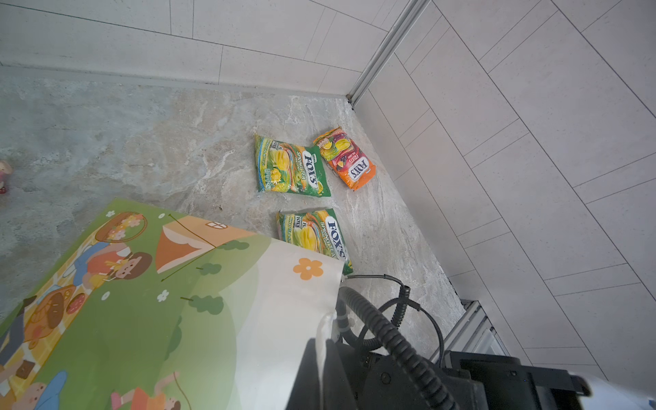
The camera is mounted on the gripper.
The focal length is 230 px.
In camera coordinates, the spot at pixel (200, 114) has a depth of 459 millimetres.
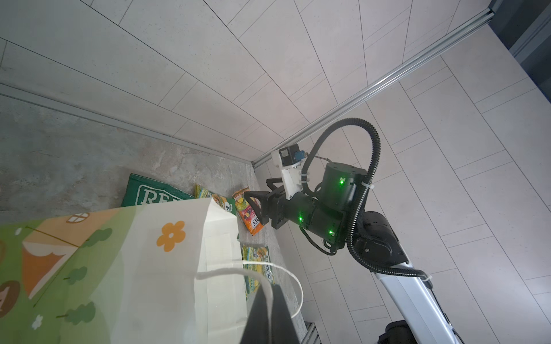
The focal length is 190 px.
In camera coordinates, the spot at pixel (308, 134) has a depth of 845 millimetres.
